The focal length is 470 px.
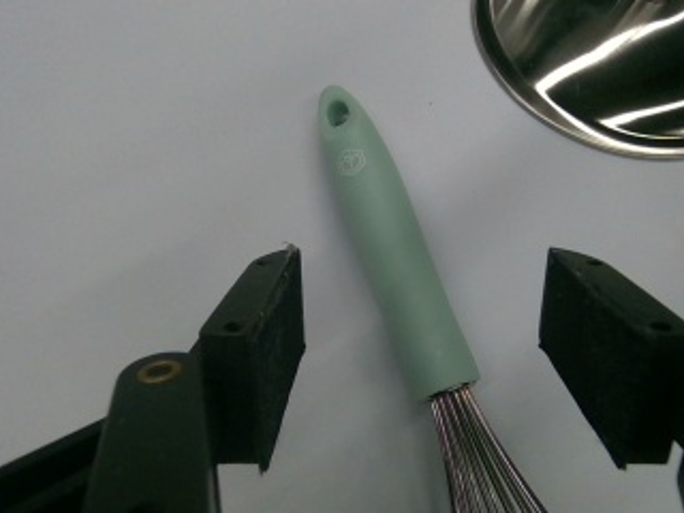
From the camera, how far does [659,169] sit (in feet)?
0.60

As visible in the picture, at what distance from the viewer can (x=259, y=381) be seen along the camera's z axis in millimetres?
74

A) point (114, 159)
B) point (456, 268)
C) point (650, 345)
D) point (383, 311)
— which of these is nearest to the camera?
point (650, 345)

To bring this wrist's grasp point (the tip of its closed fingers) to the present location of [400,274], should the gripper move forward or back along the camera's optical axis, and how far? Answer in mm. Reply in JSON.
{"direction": "forward", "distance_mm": 35}

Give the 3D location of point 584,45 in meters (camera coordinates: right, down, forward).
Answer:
(0.107, -0.093, 0.196)

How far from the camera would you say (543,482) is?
0.15 m

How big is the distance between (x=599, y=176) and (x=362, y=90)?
10.5 cm

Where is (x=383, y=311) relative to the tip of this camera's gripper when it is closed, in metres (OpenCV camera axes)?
(-0.004, 0.010, 0.038)

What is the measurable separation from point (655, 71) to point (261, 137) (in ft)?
0.56

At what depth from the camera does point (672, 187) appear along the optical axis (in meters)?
0.18

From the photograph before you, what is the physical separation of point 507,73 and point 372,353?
0.13 metres

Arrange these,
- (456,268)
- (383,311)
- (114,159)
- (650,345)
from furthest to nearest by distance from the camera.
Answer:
1. (114,159)
2. (456,268)
3. (383,311)
4. (650,345)

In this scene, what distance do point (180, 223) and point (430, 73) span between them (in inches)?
4.83

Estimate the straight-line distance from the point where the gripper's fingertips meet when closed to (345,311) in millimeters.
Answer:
60

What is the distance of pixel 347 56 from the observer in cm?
20.6

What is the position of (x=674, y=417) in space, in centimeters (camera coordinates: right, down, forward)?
(5.2, 2.5, 6.8)

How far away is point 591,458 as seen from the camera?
149 millimetres

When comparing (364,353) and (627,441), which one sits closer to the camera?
(627,441)

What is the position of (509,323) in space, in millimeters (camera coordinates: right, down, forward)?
(61, 24, 164)

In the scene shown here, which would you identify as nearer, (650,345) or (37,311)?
(650,345)

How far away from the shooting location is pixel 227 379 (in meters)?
0.07

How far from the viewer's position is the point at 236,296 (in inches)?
3.29

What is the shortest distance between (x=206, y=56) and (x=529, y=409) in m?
0.20

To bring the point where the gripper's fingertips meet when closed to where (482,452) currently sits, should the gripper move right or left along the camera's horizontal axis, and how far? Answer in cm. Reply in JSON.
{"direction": "right", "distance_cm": 2.4}

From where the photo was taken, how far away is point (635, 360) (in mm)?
69

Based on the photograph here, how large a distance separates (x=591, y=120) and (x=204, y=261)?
16.7cm

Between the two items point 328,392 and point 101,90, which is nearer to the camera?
point 328,392
